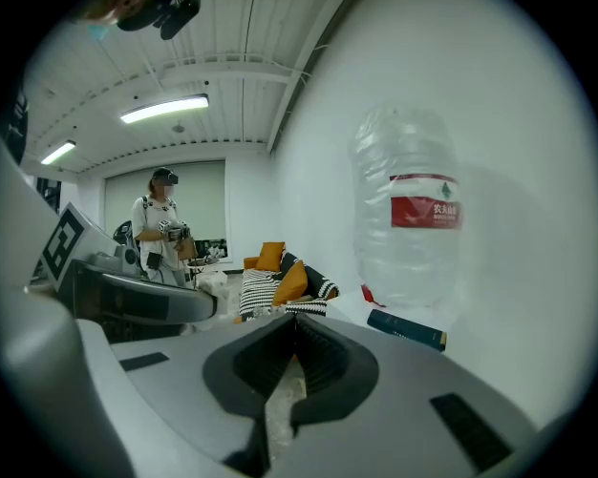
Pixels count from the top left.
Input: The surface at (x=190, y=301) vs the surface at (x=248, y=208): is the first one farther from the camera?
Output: no
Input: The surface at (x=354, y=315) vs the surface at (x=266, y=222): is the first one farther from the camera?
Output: no
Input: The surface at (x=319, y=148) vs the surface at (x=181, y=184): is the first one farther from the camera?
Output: no
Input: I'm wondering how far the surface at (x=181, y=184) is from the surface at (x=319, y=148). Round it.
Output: 299cm
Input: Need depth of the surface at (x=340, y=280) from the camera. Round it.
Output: 90cm
